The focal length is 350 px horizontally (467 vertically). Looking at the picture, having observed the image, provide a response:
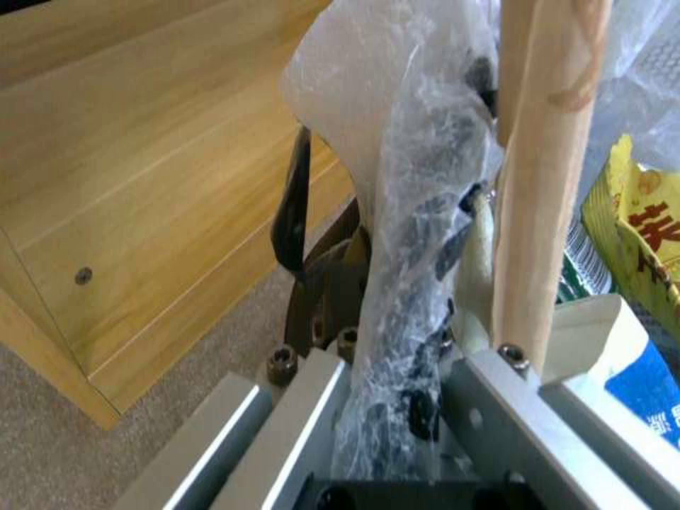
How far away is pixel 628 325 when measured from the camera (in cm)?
12.7

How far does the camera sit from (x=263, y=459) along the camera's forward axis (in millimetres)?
67

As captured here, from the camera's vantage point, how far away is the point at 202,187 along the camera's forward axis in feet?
1.24

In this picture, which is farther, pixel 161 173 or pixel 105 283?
pixel 161 173

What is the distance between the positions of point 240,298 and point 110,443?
16.4 centimetres

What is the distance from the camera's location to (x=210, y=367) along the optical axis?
0.37 meters

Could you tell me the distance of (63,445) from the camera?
1.039 ft

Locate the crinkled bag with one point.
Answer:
(403,213)

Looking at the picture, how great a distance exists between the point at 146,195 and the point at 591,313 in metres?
0.37

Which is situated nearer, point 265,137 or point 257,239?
point 257,239

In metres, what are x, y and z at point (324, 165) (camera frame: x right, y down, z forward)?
(-0.019, -0.094, 0.471)

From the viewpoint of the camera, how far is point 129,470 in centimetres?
32.0

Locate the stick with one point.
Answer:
(545,177)

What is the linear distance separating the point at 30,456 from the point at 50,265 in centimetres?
13.3

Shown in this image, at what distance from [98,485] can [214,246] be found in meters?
0.19

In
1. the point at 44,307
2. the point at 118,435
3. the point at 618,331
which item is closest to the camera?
the point at 618,331

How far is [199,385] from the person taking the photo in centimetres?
36.4

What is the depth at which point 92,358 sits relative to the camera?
27.2 centimetres

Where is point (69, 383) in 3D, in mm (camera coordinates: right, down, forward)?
(-201, 71, 255)
